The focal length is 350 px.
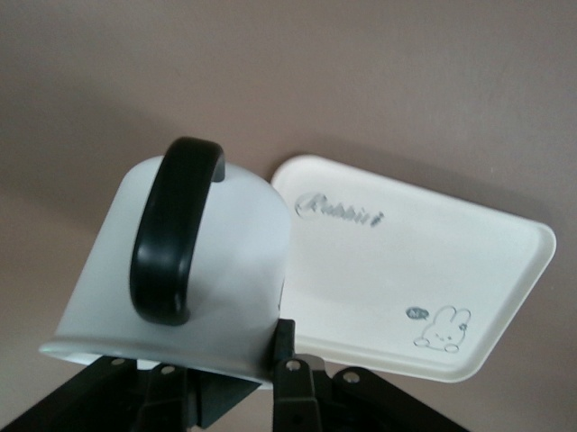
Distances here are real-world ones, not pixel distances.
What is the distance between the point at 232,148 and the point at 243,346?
225 millimetres

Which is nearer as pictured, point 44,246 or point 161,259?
point 161,259

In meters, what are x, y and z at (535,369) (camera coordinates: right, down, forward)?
(0.312, 0.191, 0.442)

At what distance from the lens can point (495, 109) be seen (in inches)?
12.32

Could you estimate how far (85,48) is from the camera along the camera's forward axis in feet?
0.902

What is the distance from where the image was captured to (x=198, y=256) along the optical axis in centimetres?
11.8

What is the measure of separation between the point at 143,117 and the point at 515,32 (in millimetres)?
321

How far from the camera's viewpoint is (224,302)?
118 millimetres

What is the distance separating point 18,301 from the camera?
358mm

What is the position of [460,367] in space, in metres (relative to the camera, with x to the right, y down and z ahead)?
(0.210, 0.184, 0.430)

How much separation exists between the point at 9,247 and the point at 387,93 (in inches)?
15.05

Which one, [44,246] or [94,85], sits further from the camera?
[44,246]

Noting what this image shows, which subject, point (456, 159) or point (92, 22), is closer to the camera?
point (92, 22)

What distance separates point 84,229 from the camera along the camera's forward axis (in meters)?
0.332

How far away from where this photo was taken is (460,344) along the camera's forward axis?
417 millimetres

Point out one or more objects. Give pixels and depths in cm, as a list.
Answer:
- white cup (180, 270): 9.3 cm
- tray (424, 261): 36.7 cm
- black handle (171, 234): 9.3 cm

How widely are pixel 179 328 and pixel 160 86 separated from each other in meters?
0.243

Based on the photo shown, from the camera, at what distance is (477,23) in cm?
28.5
